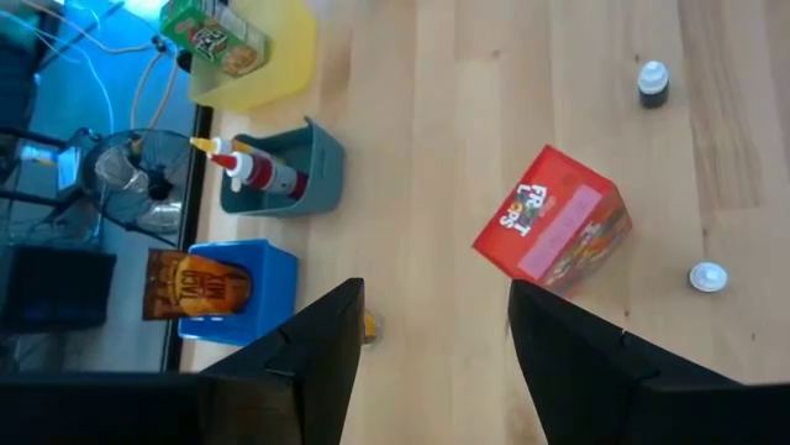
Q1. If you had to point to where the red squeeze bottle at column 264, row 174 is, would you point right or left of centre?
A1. left

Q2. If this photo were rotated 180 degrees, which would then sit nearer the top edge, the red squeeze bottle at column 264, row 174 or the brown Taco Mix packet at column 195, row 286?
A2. the brown Taco Mix packet

